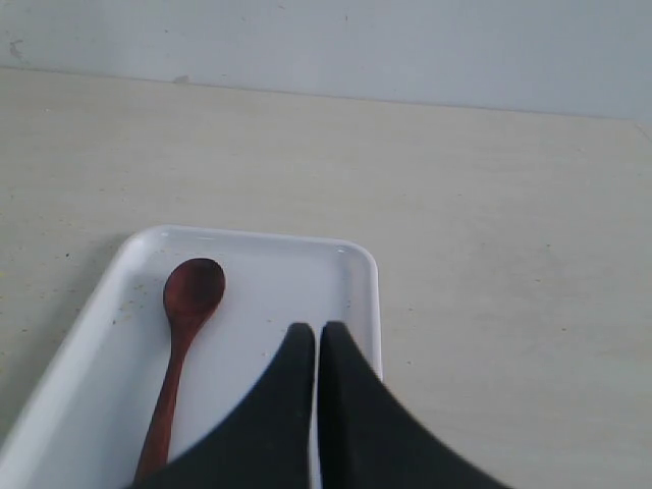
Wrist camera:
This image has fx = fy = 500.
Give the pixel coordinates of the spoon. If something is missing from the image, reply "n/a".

(183,336)

